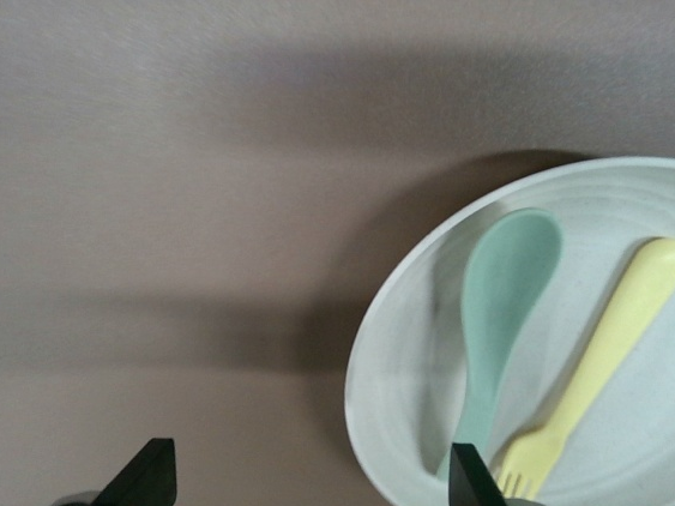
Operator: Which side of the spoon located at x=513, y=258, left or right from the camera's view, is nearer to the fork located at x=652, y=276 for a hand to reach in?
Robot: right
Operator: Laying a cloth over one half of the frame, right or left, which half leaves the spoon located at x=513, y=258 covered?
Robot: right
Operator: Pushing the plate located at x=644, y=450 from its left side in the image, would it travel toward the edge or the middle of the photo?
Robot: the edge
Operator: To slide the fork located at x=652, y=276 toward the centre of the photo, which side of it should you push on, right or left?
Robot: right
